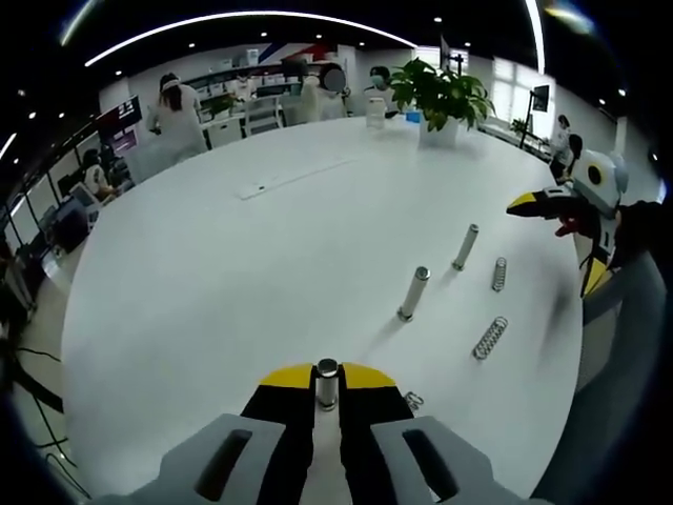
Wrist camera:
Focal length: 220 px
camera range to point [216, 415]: 13.0 centimetres
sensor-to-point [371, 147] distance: 59.4 centimetres
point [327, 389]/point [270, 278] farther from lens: Point [270, 278]
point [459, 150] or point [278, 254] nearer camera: Point [278, 254]
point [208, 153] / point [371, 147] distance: 64.1 centimetres
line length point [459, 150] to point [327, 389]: 86.1 centimetres
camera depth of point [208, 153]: 72.9 centimetres
